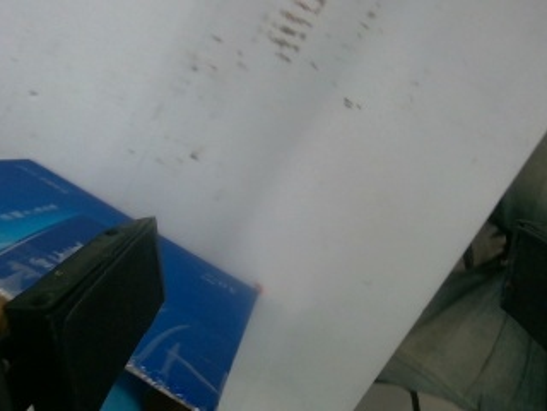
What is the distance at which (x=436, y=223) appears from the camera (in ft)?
1.085

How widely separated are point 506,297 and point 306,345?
29.1cm

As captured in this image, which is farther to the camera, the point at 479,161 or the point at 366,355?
the point at 366,355

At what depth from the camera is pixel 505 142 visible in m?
0.316

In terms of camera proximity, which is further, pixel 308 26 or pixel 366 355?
pixel 366 355

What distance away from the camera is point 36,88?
1.129 ft

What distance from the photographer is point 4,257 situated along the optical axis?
0.695 feet

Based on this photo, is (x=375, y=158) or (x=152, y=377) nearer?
(x=152, y=377)

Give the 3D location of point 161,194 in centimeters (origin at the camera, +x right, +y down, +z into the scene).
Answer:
(-10.2, -1.0, 34.7)

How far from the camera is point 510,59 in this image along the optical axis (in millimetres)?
305

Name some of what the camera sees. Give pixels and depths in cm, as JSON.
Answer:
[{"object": "box", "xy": [60, 232], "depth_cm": 26.7}]

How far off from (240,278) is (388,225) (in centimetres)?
14.7

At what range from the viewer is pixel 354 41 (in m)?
0.313

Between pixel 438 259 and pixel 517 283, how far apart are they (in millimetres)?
269

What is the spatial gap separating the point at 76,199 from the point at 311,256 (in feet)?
0.695

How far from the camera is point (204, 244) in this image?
35.0 cm

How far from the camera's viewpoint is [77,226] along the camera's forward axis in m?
0.285

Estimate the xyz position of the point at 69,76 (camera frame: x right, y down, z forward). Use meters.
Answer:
(-0.181, -0.115, 0.340)
